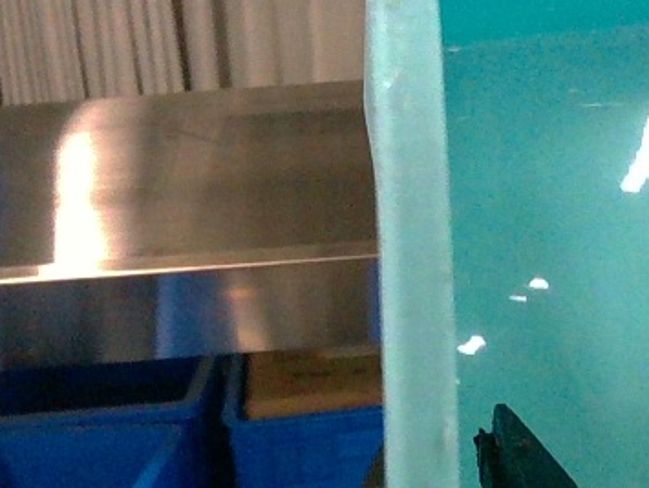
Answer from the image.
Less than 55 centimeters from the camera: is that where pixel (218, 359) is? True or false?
false
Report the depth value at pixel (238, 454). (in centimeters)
76.2 centimeters
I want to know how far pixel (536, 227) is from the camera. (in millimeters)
156 millimeters
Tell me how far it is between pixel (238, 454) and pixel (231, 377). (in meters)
0.118 meters
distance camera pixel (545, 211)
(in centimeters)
15.7 centimeters
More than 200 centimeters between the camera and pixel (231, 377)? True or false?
false
